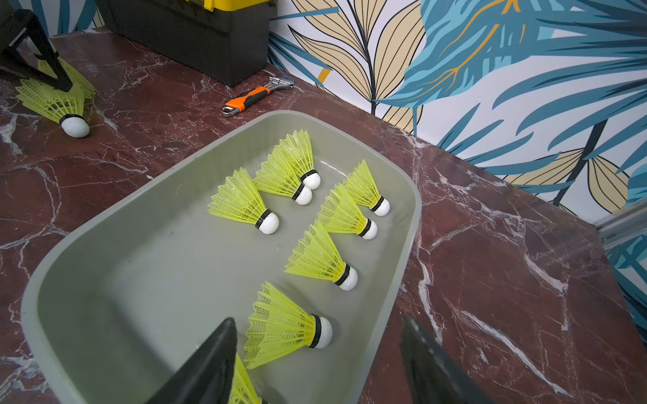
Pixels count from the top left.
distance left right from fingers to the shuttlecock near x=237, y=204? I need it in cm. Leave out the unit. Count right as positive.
-9.5
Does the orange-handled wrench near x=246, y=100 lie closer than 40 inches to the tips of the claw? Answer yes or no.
yes
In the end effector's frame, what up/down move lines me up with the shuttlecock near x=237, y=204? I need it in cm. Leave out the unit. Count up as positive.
-3.4
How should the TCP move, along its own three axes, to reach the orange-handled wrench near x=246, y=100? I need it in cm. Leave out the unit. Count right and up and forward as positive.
-14.2, 5.2, 40.5
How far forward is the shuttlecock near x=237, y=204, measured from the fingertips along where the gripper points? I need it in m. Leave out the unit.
0.169
